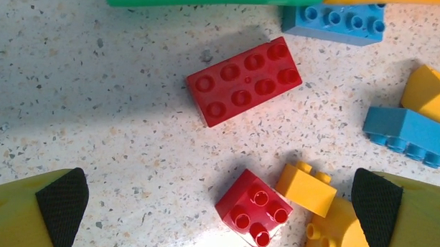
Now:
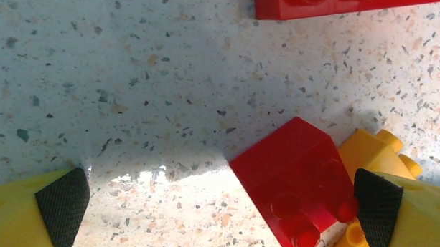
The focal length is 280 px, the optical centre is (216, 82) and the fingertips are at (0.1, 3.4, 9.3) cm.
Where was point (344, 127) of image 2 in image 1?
[277, 165]
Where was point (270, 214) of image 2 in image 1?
[236, 227]
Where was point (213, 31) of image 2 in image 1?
[183, 138]
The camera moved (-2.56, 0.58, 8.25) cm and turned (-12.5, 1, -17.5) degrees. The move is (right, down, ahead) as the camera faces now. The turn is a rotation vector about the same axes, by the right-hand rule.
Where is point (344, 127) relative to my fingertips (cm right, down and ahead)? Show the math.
In image 1: (277, 165)
Lens distortion: small
With the camera's turn undone = (277, 165) rotated by (12.5, -1, 17.5) degrees = (252, 115)
Disparity in x = 252 − 344 = -92 px
Pixels from centre = 252 − 216 = 36 px
Depth = (focal length × move right − pixels from centre × move ahead) ÷ disparity = (280 × (-2.56) − 36 × 8.25) ÷ (-92) = (-716.8 − 297) ÷ (-92) = -1013.8 ÷ (-92) = 11.0 cm
Right of the camera = (x − centre x) × depth ÷ focal length = (344 − 216) × 11.0 ÷ 280 = 5.0 cm
Down from the camera = (y − centre y) × depth ÷ focal length = (127 − 82) × 11.0 ÷ 280 = 1.8 cm
Offset = (right, down, depth) − fingertips = (5.0, 1.8, 11.0) − (0.1, 3.4, 9.3) = (4.9, -1.6, 1.7) cm
If I closed now, would that point be between the fingertips? no
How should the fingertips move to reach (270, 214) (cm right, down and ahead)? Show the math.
In image 1: (236, 227)
Lens distortion: small
With the camera's turn undone = (236, 227) rotated by (12.5, -1, 17.5) degrees = (198, 156)
Disparity in x = 198 − 270 = -72 px
Pixels from centre = 198 − 216 = -18 px
Depth = (focal length × move right − pixels from centre × move ahead) ÷ disparity = (280 × (-2.56) − (-18) × 8.25) ÷ (-72) = (-716.8 − (-148.5)) ÷ (-72) = -568.3 ÷ (-72) = 7.9 cm
Right of the camera = (x − centre x) × depth ÷ focal length = (270 − 216) × 7.9 ÷ 280 = 1.5 cm
Down from the camera = (y − centre y) × depth ÷ focal length = (214 − 82) × 7.9 ÷ 280 = 3.7 cm
Offset = (right, down, depth) − fingertips = (1.5, 3.7, 7.9) − (0.1, 3.4, 9.3) = (1.4, 0.3, -1.4) cm
If I closed now, would that point be between the fingertips? yes
